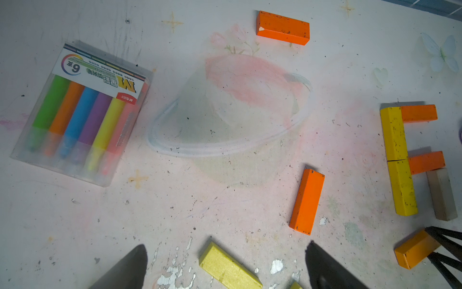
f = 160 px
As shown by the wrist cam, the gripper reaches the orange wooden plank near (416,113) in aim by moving up.
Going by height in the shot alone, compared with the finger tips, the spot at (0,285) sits lower.
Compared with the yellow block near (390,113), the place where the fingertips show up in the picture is lower.
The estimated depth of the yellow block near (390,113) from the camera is 29 cm.
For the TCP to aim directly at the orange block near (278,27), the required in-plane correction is 8 cm right and 14 cm up.
